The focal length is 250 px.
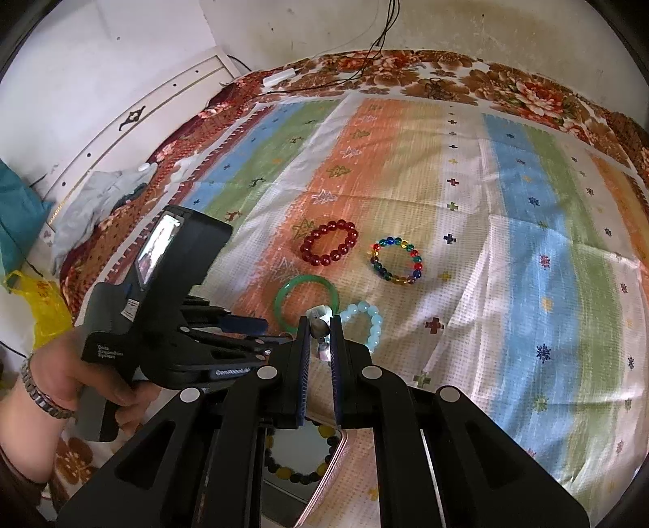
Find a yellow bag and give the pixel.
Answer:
[41,300]

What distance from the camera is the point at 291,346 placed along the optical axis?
9.8 cm

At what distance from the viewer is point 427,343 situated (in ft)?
0.733

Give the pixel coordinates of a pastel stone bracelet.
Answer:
[320,312]

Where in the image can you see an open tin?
(340, 451)

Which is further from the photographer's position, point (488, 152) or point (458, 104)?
point (458, 104)

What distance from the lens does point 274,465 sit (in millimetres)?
178

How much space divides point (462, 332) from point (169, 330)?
0.824 ft

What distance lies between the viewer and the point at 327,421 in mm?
196

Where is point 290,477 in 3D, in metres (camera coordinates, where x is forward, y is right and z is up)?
(0.168, -0.031, -0.197)

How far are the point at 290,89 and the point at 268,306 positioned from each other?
2.727 feet

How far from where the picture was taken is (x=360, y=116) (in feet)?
1.674

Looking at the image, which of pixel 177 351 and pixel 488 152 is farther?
pixel 488 152

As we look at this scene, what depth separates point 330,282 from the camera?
286mm

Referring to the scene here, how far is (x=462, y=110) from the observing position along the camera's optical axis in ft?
1.526

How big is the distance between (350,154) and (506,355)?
1.321ft

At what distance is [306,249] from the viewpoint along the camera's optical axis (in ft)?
1.062

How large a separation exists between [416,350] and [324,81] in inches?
34.91

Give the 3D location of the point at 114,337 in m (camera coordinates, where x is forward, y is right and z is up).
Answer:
(0.092, -0.108, -0.037)

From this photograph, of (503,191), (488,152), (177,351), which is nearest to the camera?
(177,351)
